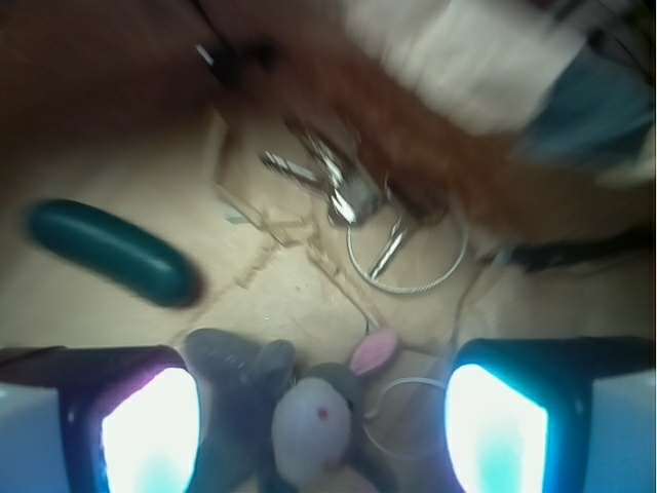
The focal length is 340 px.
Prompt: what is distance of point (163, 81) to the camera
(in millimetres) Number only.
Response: 154

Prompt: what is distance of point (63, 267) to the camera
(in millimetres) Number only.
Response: 144

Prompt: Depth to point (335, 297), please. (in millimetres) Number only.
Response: 158

